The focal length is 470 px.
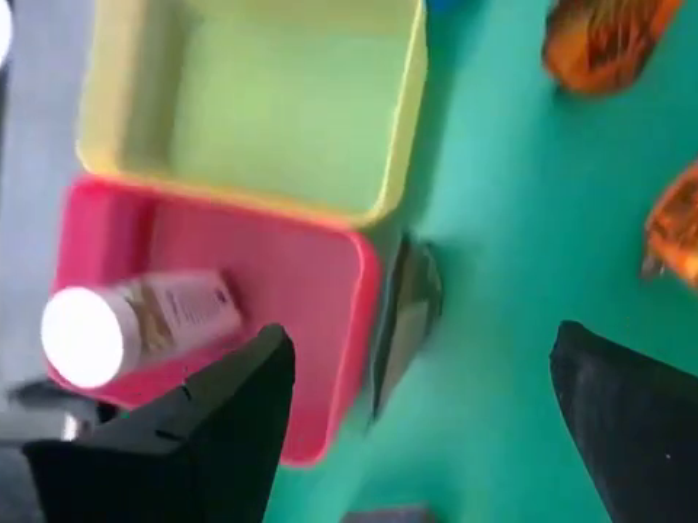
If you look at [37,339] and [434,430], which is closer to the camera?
[434,430]

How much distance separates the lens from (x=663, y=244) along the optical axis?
20.3 cm

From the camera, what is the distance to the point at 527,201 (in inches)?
10.31

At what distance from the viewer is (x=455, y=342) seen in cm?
27.6

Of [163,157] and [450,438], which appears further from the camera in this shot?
[163,157]

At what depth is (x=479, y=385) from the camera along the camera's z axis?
0.892 feet

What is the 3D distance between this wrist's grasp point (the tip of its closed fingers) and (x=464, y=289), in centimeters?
17.3

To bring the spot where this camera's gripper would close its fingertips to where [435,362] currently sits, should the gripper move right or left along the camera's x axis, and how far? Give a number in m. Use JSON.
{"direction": "right", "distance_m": 0.035}

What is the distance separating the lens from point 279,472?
31.4 centimetres

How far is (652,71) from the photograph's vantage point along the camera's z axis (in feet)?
0.789

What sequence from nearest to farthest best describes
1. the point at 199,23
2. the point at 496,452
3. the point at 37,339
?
1. the point at 496,452
2. the point at 199,23
3. the point at 37,339

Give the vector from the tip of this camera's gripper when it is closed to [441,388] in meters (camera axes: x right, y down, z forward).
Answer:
(0.039, 0.056, 0.170)

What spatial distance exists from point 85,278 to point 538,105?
286mm

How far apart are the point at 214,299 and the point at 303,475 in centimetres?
13.0

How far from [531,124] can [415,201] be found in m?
0.079

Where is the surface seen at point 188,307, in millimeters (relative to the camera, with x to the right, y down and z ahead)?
(-88, 25, 264)

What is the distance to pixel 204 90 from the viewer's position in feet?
1.056

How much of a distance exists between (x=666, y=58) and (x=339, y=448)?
0.293 m

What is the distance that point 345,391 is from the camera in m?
0.251

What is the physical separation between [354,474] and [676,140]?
26.9 cm

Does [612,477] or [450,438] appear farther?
[450,438]

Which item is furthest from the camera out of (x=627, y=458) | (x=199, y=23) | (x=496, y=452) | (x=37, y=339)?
(x=37, y=339)

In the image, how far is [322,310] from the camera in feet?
0.975

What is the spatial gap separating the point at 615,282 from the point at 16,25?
70.60 inches

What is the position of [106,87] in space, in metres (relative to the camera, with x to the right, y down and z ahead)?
(-0.141, -0.101, 0.283)

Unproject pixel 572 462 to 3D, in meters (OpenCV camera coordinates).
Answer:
(0.126, 0.114, 0.256)

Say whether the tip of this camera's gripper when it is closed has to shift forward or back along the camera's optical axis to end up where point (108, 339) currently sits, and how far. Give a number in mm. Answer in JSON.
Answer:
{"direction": "forward", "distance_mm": 113}
